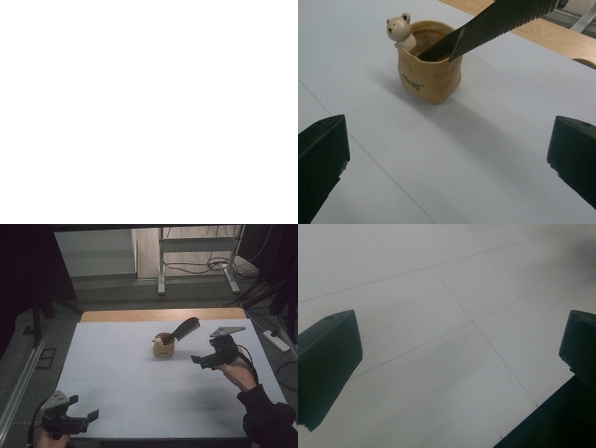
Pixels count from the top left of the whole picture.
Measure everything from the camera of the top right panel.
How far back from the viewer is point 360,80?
29.6cm

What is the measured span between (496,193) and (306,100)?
11.06 inches

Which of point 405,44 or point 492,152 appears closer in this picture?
point 405,44

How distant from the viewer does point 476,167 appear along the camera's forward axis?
230mm

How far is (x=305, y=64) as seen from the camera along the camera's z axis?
1.025 ft

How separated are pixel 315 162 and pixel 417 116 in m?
0.202

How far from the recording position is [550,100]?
11.08 inches

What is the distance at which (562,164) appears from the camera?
0.088 meters

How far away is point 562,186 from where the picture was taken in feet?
0.730

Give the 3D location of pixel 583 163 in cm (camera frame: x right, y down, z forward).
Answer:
(5.1, 1.9, 8.0)

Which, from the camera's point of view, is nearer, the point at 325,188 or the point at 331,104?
the point at 325,188

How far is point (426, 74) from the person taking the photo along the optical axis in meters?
0.222

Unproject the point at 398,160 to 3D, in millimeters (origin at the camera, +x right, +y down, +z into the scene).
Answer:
(-57, 56, 232)

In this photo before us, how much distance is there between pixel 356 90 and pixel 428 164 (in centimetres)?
15.5

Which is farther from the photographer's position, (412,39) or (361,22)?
(361,22)

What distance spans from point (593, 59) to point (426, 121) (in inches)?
11.72

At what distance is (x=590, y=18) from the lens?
1.391 m
